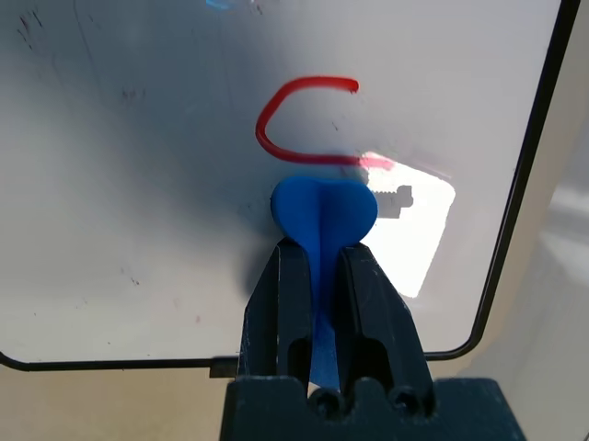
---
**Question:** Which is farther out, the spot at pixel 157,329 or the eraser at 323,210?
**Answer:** the spot at pixel 157,329

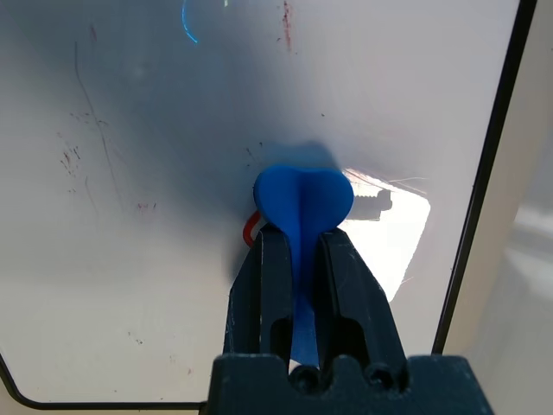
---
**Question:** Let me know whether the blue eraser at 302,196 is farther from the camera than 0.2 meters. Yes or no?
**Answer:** no

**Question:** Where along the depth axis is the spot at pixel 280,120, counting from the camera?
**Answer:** about 0.124 meters

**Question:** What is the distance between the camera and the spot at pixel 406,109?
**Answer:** about 0.129 meters

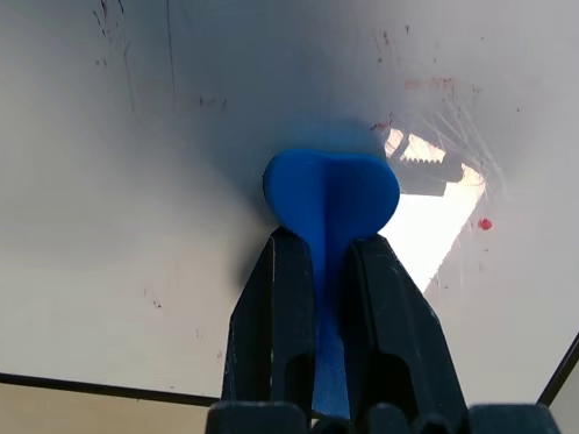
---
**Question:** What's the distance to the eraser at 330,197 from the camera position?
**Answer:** about 0.113 meters

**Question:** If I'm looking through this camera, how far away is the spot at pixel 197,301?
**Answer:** about 0.158 meters

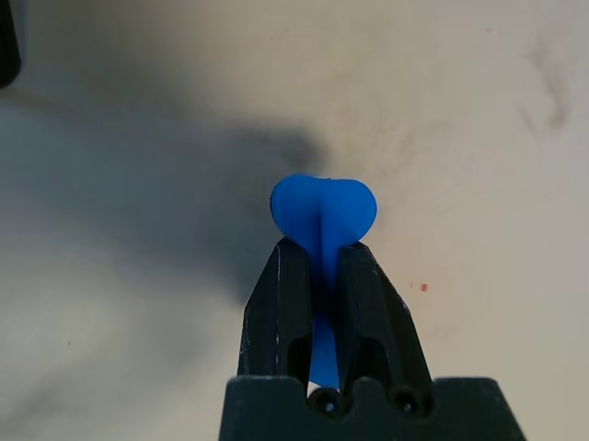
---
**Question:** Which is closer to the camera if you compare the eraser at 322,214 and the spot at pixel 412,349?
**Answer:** the spot at pixel 412,349

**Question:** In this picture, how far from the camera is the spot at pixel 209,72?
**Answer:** about 0.133 meters

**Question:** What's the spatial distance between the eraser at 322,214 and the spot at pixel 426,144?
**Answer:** about 0.070 meters

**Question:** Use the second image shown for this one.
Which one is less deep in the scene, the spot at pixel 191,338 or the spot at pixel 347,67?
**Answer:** the spot at pixel 347,67

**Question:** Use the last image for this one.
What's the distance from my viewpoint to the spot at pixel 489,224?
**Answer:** about 0.169 meters

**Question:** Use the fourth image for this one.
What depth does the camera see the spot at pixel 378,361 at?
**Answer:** about 0.079 meters

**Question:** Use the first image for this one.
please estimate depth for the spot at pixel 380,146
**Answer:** about 0.127 meters

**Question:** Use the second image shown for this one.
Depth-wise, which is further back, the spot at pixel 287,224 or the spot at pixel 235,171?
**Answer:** the spot at pixel 235,171

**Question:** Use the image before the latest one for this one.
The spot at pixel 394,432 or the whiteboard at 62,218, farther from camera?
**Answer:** the whiteboard at 62,218

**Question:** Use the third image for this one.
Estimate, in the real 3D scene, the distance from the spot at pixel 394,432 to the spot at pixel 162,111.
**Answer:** about 0.098 meters

